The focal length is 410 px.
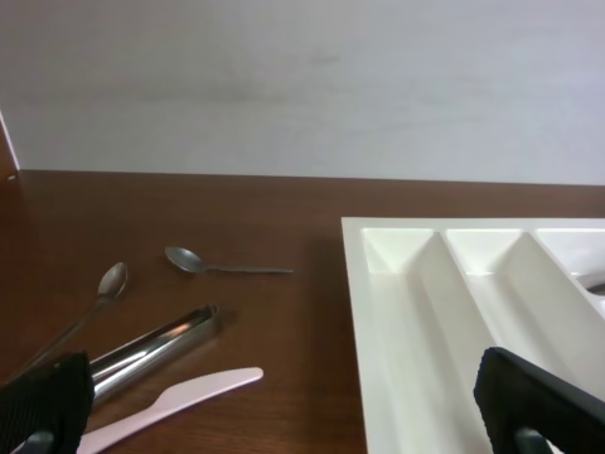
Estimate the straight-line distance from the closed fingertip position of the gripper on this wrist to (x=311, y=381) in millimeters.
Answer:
221

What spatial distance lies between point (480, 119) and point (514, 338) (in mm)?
332

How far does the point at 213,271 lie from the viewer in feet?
1.38

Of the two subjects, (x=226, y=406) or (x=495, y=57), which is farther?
(x=495, y=57)

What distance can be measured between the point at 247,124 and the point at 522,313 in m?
0.42

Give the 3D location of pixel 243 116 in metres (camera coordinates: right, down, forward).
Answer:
(-0.086, -0.160, 0.593)

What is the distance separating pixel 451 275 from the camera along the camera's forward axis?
1.178ft

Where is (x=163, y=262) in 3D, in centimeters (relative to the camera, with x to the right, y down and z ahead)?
(-15.1, 3.9, 43.7)

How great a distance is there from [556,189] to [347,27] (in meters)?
0.36

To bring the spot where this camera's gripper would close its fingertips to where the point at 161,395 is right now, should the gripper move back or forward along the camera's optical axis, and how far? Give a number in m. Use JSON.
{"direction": "forward", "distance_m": 0.190}

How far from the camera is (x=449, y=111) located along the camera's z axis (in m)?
0.56

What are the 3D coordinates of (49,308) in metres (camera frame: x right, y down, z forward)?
(-0.238, 0.076, 0.373)

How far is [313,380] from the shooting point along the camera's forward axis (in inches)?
11.88

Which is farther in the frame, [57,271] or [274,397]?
[57,271]

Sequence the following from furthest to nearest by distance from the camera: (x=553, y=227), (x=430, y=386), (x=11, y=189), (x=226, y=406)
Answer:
(x=11, y=189) > (x=553, y=227) > (x=430, y=386) > (x=226, y=406)

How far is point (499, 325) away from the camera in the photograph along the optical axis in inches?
13.95

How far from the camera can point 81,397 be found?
8.9 centimetres

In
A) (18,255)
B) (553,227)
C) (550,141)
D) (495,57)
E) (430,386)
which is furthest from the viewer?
(550,141)

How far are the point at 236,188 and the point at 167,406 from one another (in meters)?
0.37

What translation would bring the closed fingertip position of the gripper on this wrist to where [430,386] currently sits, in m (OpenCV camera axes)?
(0.100, 0.085, 0.212)

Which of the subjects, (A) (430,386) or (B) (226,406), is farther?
(A) (430,386)

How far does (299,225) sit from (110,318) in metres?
0.24

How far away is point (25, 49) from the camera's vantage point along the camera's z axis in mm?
577

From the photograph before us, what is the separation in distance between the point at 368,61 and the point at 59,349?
0.48 m

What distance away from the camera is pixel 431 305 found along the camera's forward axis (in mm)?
381

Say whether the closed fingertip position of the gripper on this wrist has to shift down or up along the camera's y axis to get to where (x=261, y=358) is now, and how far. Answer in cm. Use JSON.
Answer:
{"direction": "down", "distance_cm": 6.9}

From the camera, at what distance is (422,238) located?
0.40m
